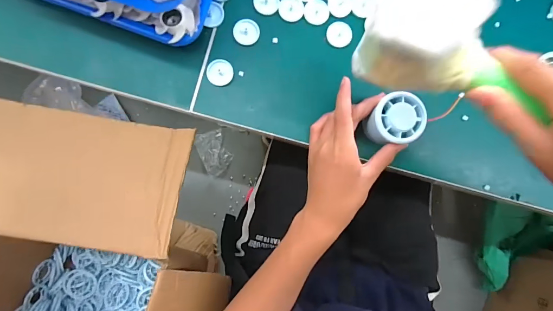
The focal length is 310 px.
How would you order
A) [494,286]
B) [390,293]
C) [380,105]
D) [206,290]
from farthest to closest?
1. [494,286]
2. [390,293]
3. [206,290]
4. [380,105]

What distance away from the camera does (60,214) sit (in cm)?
39.6

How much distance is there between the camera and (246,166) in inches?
43.82

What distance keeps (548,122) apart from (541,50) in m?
0.30

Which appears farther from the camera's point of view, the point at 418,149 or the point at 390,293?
the point at 390,293

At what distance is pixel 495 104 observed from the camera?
0.738 ft

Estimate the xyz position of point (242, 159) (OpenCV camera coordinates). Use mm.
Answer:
(-123, 13, 1107)

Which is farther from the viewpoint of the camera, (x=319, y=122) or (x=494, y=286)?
(x=494, y=286)

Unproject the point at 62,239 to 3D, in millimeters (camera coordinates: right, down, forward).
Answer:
(-263, 103, 381)

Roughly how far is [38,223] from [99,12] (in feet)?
0.87

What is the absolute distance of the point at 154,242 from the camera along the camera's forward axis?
15.09 inches

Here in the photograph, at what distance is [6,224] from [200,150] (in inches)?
28.45

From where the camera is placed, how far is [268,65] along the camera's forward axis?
38.8 centimetres

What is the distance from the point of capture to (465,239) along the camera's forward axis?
1144mm

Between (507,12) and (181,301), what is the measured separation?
1.876ft

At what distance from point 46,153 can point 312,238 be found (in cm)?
36.0

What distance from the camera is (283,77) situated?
39.2 cm

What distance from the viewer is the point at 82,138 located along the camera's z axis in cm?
42.8

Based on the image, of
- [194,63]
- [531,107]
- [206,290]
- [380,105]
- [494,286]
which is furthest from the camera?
[494,286]

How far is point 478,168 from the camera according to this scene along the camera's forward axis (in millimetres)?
398

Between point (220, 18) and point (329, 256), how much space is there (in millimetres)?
384

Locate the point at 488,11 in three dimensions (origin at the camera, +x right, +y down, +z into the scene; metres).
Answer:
(0.280, -0.190, 0.410)

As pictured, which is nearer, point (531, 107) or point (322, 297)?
point (531, 107)
